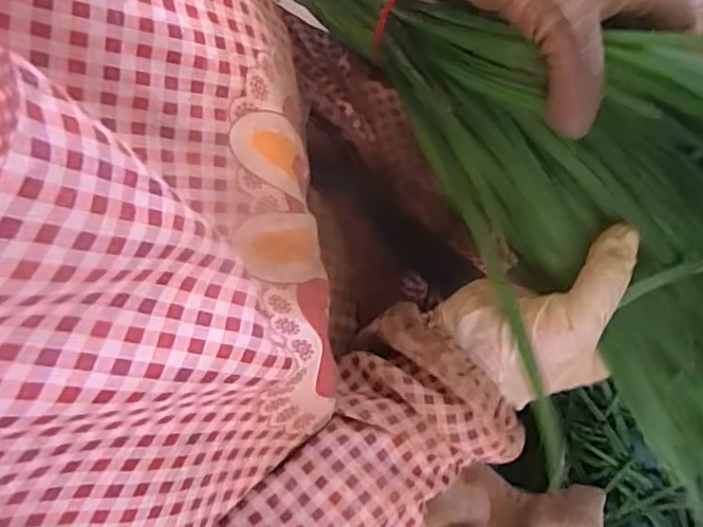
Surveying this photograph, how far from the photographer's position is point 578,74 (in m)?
0.256

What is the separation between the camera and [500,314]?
11.75 inches

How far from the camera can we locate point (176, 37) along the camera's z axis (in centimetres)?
21.0

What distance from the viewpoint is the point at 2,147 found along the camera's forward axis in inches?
5.37

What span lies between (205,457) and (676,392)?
210 mm

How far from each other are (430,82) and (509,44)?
0.059m

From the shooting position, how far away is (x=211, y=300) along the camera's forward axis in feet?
0.682

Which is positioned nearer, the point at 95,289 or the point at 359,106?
the point at 95,289

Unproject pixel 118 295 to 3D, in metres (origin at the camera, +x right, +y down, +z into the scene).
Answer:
(-0.058, 0.007, 0.184)

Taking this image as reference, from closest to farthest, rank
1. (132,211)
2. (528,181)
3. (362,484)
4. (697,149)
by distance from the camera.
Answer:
(132,211), (697,149), (362,484), (528,181)

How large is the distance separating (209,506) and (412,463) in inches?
3.30

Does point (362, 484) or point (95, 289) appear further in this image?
point (362, 484)

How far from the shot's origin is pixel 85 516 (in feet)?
0.724

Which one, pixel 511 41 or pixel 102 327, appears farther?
pixel 511 41

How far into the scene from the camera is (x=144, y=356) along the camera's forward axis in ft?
0.634

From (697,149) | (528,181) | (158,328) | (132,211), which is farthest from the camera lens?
(528,181)

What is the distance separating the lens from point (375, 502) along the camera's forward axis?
0.272m

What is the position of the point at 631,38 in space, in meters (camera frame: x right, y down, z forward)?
(0.130, -0.104, 0.256)

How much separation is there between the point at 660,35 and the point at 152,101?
0.209 m

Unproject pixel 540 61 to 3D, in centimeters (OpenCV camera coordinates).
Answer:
(9.4, -9.9, 28.3)

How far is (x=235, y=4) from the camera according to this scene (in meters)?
0.232

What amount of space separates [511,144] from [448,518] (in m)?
0.237

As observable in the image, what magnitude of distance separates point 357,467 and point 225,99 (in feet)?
0.523
